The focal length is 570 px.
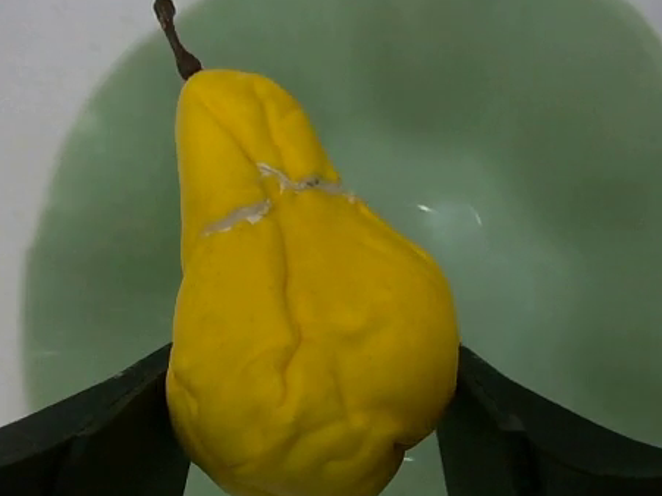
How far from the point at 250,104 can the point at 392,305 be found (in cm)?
5.1

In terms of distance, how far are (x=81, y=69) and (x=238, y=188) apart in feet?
0.653

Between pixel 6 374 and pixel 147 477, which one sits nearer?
pixel 147 477

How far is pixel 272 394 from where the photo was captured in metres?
0.092

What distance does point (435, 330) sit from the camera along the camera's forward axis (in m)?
0.103

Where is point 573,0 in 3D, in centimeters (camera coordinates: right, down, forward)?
(6.6, -6.7, 15.9)

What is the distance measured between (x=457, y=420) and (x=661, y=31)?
165 millimetres

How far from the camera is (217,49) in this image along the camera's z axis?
187mm

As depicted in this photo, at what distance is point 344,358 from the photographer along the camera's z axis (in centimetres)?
9.6

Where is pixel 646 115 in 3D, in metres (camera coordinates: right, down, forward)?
(0.093, -0.039, 0.170)

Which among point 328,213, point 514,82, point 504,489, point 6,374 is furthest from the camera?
point 6,374

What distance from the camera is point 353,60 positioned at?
18.9 cm

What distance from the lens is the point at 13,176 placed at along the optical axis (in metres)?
0.278

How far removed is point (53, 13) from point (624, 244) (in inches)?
10.47

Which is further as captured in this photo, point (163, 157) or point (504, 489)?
point (163, 157)

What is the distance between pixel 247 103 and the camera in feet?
0.388

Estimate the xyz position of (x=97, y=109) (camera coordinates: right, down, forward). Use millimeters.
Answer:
(-83, -49, 207)

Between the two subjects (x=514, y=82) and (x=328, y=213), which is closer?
(x=328, y=213)

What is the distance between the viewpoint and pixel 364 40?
18.3 centimetres

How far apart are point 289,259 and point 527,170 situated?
0.421 feet

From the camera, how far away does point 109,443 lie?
0.087 m

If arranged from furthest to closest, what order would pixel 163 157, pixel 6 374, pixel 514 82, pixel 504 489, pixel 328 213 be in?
1. pixel 6 374
2. pixel 163 157
3. pixel 514 82
4. pixel 328 213
5. pixel 504 489
